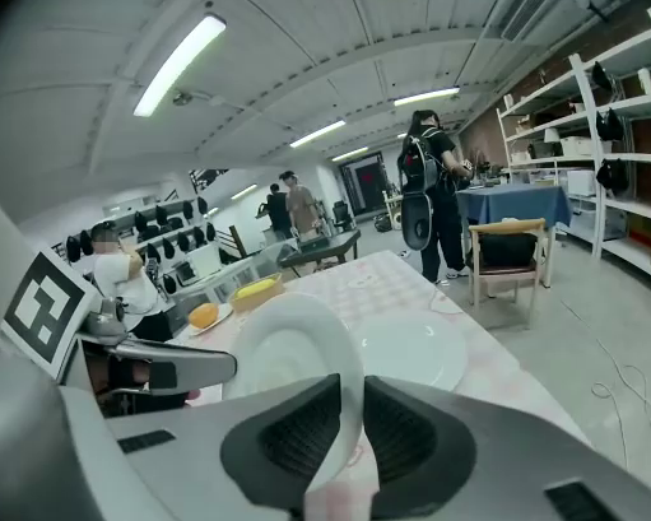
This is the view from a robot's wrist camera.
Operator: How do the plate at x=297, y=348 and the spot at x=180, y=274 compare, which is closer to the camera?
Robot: The plate at x=297, y=348.
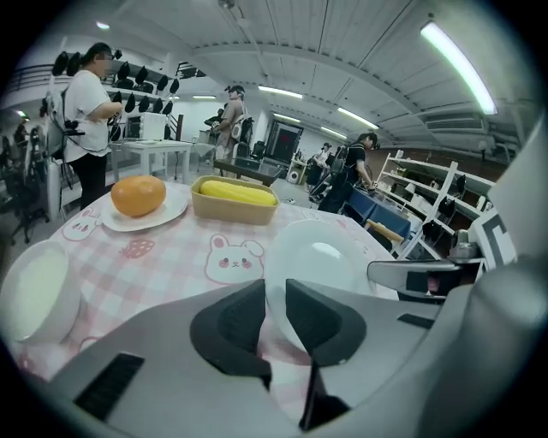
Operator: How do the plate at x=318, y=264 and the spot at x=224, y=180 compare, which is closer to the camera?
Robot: The plate at x=318, y=264.
